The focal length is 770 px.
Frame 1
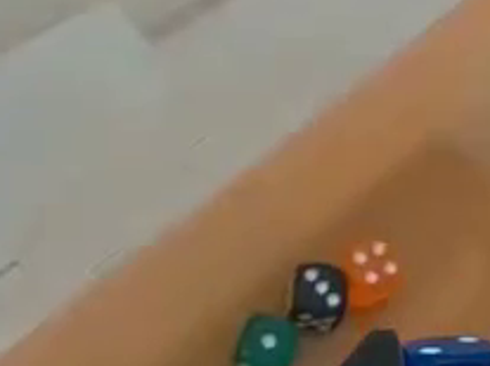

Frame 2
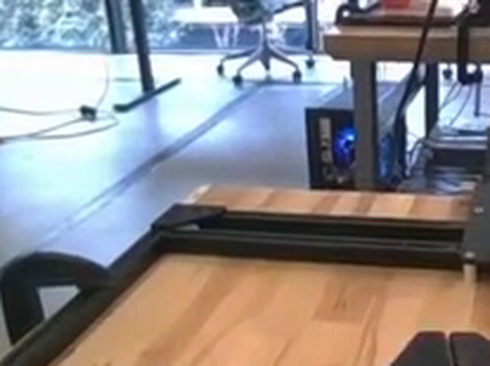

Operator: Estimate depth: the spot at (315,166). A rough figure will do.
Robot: The spot at (315,166) sits about 2629mm away.
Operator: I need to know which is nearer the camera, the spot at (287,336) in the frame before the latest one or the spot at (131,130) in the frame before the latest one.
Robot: The spot at (287,336) in the frame before the latest one is nearer.
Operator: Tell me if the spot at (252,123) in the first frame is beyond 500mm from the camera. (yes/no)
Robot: no
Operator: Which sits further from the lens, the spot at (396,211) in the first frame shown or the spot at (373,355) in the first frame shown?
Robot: The spot at (396,211) in the first frame shown, I'd say.
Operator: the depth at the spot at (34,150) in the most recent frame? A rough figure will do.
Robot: Estimated at 4041mm.
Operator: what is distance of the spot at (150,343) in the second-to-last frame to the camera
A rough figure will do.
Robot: 195mm or so.
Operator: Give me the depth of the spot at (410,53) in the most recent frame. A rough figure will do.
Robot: 1909mm, roughly.
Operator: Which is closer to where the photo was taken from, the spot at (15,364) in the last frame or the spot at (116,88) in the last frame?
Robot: It's the spot at (15,364) in the last frame.
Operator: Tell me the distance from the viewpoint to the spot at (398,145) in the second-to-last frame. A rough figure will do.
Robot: Its depth is about 234mm.
